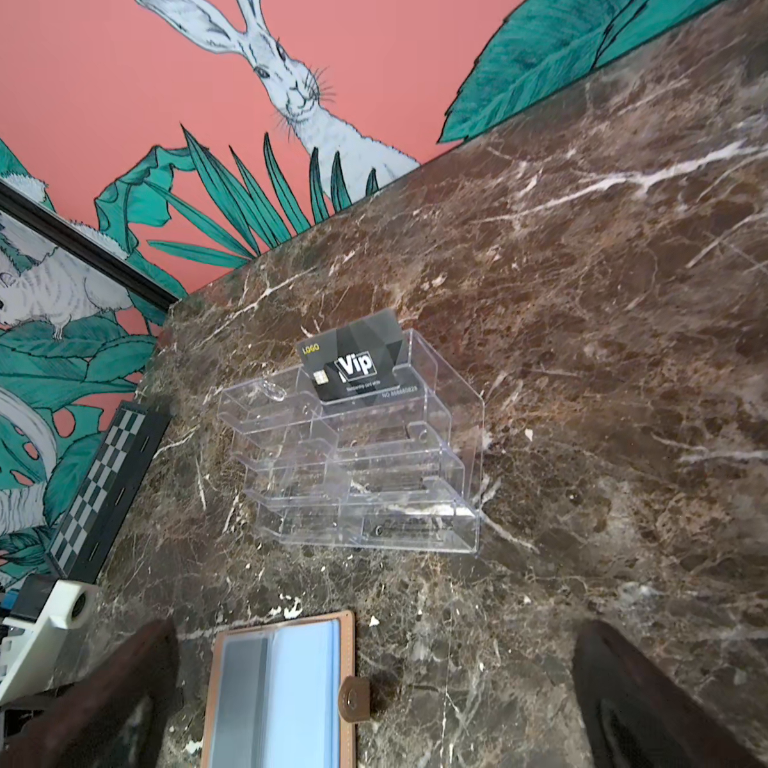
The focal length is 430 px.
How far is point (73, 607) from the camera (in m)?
0.349
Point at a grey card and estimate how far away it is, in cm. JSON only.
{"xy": [348, 358], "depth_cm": 28.6}
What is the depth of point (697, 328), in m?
0.250
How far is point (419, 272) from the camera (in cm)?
42.9
